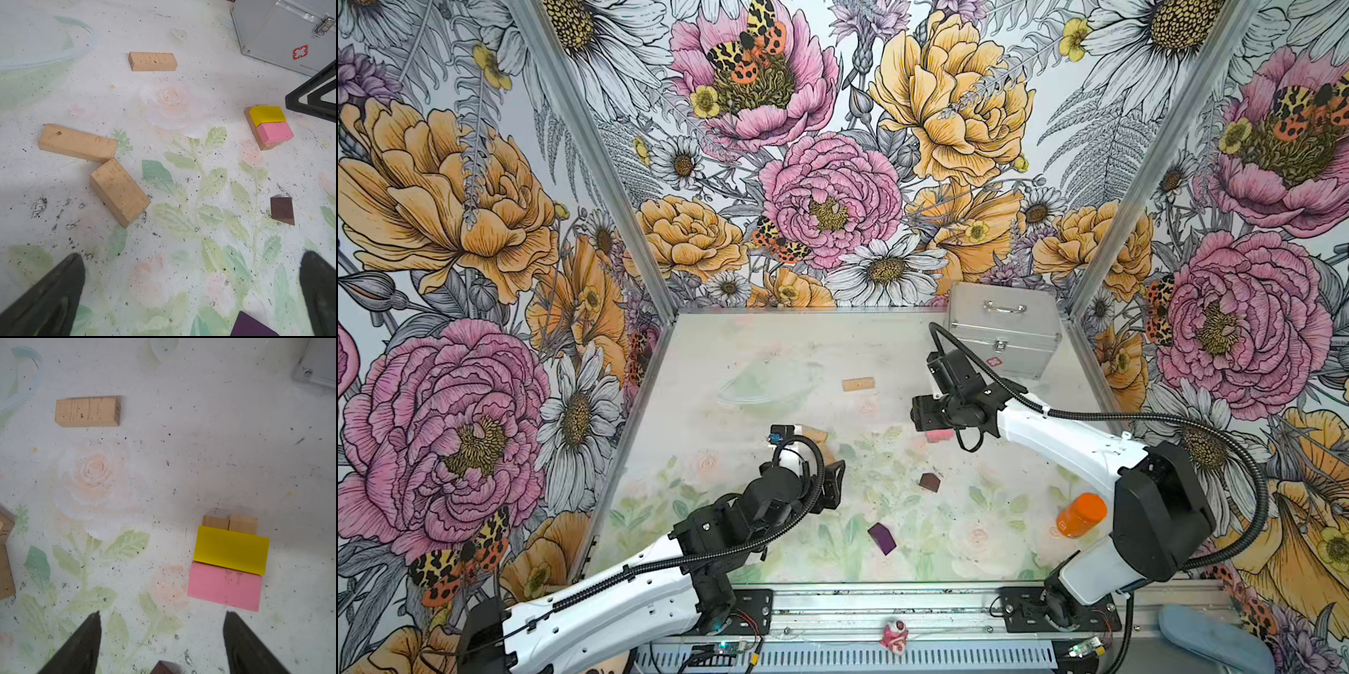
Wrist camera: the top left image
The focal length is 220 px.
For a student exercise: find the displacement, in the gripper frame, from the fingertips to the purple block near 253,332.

Right: 2.4 inches, down: 6.7 inches and forward: 2.2 inches

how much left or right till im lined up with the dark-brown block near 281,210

Right: 5.0 inches

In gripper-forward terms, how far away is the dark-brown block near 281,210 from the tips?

6.9 inches

